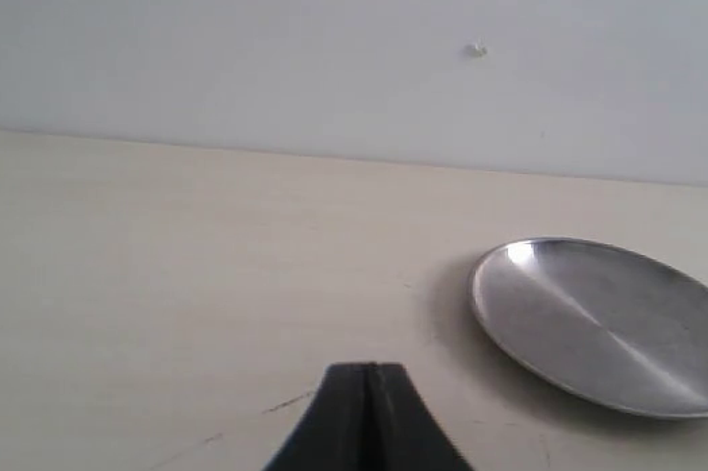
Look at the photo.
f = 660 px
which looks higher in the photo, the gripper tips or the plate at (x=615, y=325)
the plate at (x=615, y=325)
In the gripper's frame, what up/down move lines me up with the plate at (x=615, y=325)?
down 156mm
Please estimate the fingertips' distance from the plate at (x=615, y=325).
roughly 401mm
